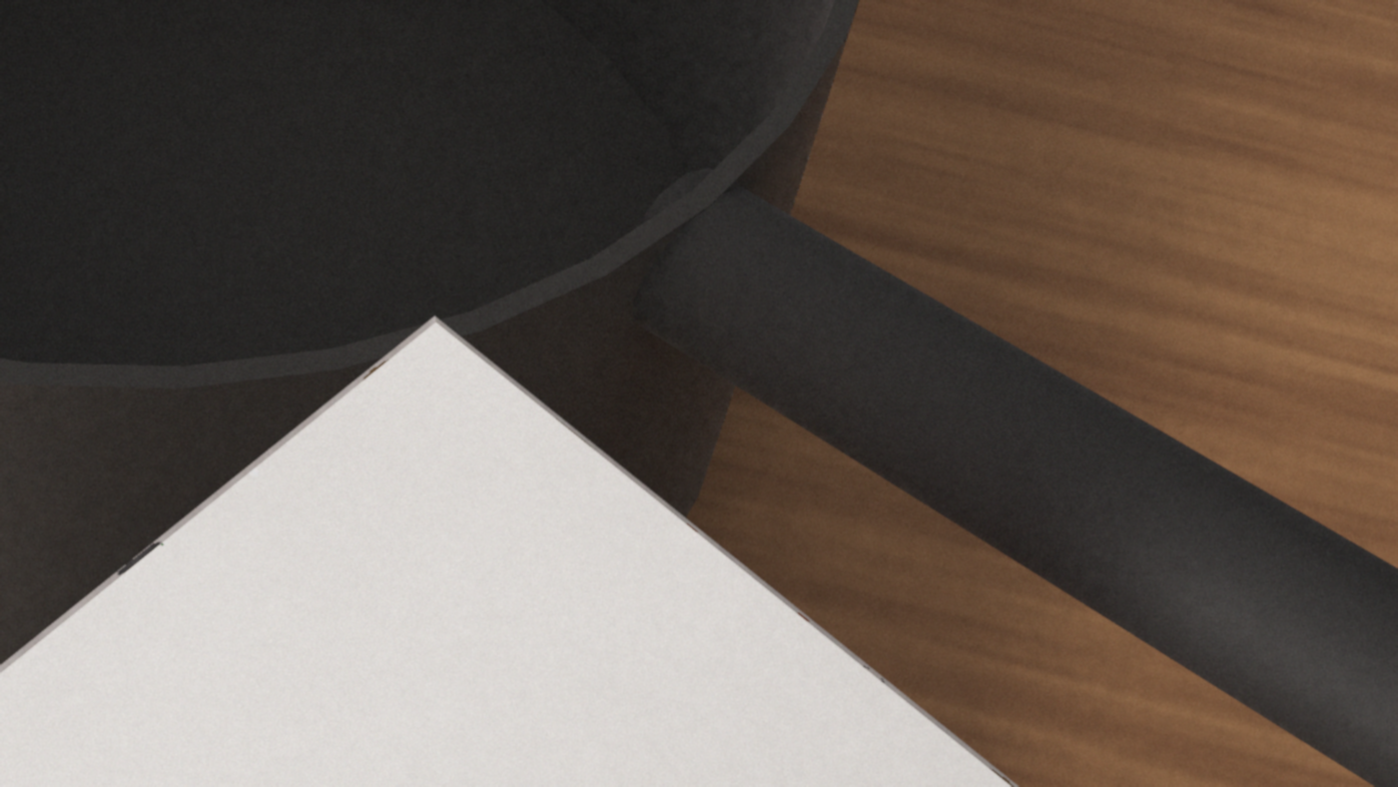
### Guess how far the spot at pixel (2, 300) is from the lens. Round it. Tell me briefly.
Somewhere near 41 cm.

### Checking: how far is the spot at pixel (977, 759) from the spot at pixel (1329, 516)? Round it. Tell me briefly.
29 cm

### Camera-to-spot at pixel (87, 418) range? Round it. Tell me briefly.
Roughly 28 cm.

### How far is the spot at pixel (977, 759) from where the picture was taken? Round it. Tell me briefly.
Somewhere near 16 cm.

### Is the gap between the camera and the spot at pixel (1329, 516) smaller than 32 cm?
no

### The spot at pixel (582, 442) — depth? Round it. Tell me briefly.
16 cm, roughly.

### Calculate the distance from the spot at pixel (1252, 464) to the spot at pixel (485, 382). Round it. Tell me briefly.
Looks like 29 cm.

